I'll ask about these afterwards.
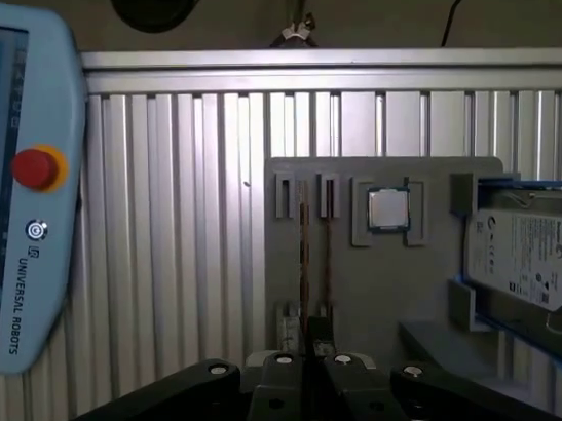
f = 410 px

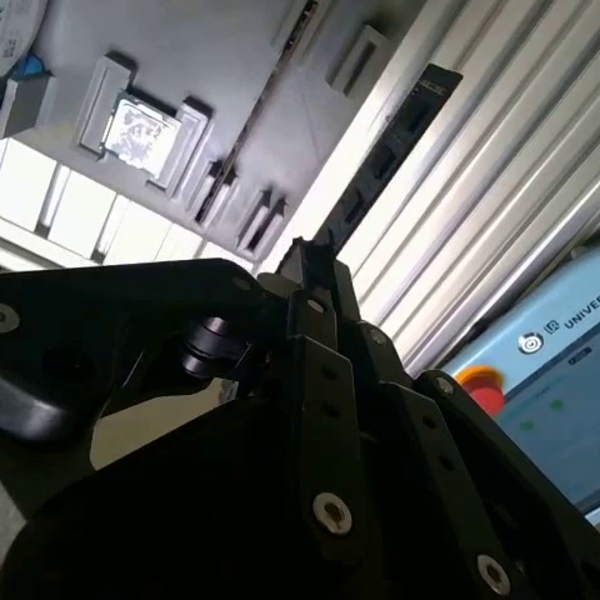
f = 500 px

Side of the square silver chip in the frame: left.
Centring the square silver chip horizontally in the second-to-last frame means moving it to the left.
